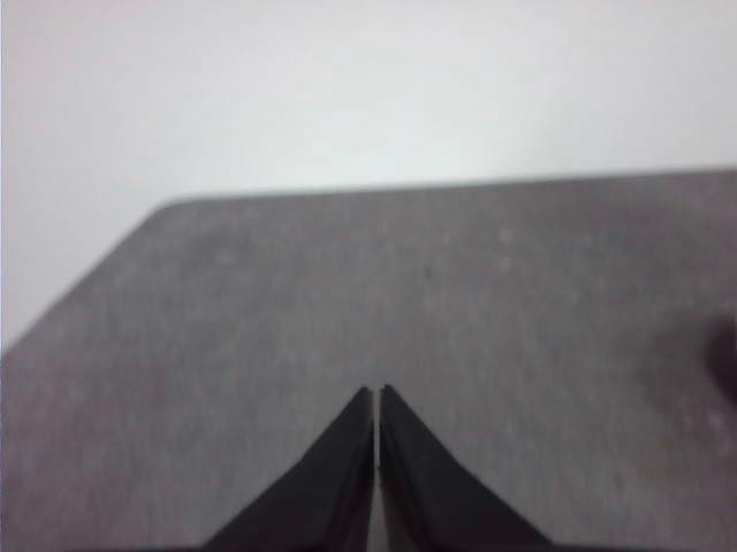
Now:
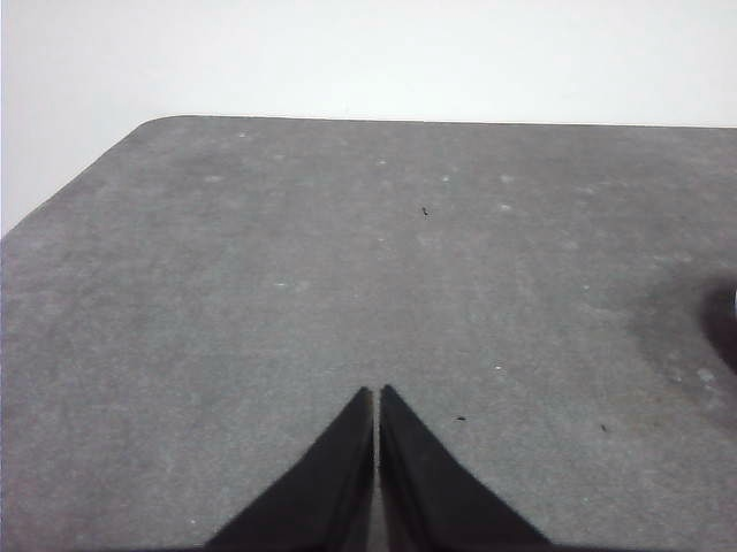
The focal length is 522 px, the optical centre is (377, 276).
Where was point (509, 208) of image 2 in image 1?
[510, 265]
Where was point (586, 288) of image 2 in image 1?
[591, 338]
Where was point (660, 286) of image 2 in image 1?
[664, 332]
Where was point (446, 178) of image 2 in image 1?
[447, 240]
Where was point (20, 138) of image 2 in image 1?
[43, 231]
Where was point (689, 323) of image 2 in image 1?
[695, 368]
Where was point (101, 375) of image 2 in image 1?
[124, 458]
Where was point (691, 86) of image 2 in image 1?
[677, 134]
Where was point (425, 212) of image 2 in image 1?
[429, 274]
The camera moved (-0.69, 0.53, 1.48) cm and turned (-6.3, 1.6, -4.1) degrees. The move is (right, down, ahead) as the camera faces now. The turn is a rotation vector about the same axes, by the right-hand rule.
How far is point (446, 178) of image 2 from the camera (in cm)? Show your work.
Same point in image 1: (447, 240)
Lens distortion: small
With the camera's turn undone = (447, 240) rotated by (6.3, -1.6, 4.1) degrees = (438, 187)
Parallax in y = 187 − 178 = 9 px, too small to triangulate
Depth ≈ 53.3 cm
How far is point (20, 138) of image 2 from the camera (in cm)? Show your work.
Same point in image 1: (43, 231)
Lens distortion: small
With the camera's turn undone = (43, 231) rotated by (6.3, -1.6, 4.1) degrees = (22, 146)
Parallax in y = 146 − 138 = 8 px, too small to triangulate
Depth ≈ 66.6 cm
